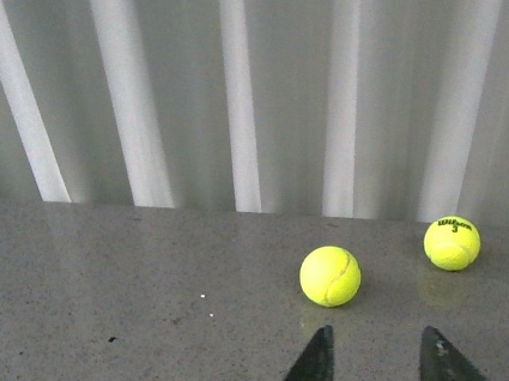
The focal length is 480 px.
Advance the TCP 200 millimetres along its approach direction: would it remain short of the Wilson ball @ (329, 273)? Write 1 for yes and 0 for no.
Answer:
1
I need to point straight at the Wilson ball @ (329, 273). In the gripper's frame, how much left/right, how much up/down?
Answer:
Left: 6 millimetres / down: 209 millimetres.
